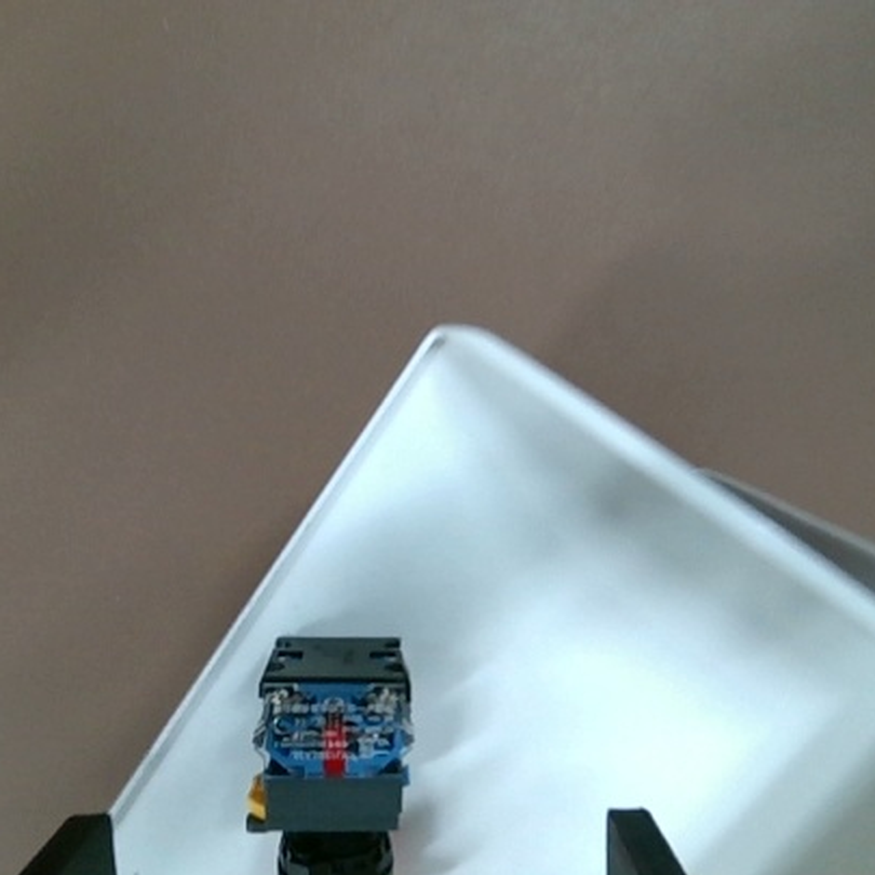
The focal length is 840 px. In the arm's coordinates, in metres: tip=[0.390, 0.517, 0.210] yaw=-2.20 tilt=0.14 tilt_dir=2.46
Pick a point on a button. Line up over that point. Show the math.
Button: pixel (335, 789)
Spot straight below the gripper: (367, 752)
Gap right in the picture: about -0.008 m
Gap up in the picture: about -0.009 m
Picture right, in the arm's axes = (cos(yaw), sin(yaw)) = (cos(-2.20), sin(-2.20)) = (-0.589, -0.808)
Picture up, in the arm's axes = (-sin(yaw), cos(yaw)) = (0.808, -0.589)
Move = gap right * picture right + gap up * picture up = -0.008 * (-0.589, -0.808) + (-0.009) * (0.808, -0.589) = (-0.003, 0.012) m
New position = tip + move = (0.390, 0.517) + (-0.003, 0.012) = (0.387, 0.529) m
Distance to move = sqrt((-0.003)^2 + 0.012^2) = 0.012 m
Lined up before the move (within 0.02 m)? 0.012 < 0.02, so yes
